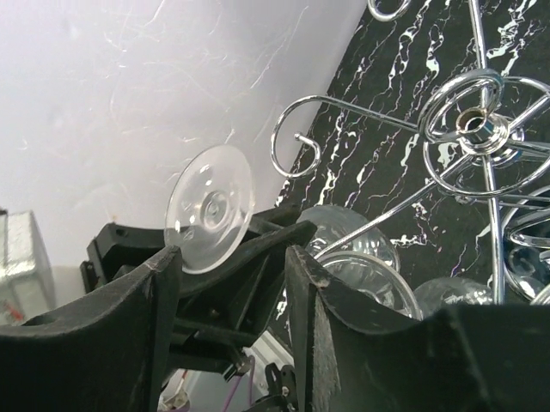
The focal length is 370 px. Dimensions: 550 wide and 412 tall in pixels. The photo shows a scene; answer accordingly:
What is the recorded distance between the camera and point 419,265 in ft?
1.65

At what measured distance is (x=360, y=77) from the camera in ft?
2.11

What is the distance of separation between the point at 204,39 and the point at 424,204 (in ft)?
1.27

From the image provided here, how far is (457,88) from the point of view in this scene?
0.52m

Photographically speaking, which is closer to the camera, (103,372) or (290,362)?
(103,372)

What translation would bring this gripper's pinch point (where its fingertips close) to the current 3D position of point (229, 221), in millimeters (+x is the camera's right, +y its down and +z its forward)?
(-6, -11, 42)

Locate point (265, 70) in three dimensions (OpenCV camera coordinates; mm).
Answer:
(-16, -223, 617)

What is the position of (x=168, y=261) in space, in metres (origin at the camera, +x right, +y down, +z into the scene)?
(-0.035, 0.018, 0.120)

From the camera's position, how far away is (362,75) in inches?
25.29

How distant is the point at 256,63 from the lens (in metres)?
0.60

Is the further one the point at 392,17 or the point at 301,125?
the point at 301,125

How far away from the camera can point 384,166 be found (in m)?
0.57

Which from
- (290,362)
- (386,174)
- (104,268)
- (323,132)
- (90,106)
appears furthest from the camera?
(323,132)

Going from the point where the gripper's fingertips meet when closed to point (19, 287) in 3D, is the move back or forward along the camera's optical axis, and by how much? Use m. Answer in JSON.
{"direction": "back", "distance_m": 0.022}

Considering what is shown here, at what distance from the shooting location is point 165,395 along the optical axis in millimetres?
780

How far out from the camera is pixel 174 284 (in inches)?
5.13

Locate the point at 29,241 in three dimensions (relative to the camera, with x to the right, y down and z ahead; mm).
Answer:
(-94, 14, 135)

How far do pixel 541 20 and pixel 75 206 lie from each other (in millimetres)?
652

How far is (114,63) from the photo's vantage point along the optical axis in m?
0.47

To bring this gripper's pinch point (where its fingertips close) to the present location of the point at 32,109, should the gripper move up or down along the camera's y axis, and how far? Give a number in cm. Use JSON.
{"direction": "up", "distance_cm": 13.9}

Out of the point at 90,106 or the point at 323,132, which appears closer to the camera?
the point at 90,106

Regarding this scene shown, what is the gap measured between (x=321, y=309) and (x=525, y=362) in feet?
0.18

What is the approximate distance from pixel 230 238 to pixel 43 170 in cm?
40.9

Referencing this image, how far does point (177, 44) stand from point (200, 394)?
2.092 ft

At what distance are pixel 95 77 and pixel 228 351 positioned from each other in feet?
1.35

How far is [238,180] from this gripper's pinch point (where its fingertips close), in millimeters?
51

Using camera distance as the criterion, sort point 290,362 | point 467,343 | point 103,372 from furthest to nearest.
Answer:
point 290,362 → point 103,372 → point 467,343
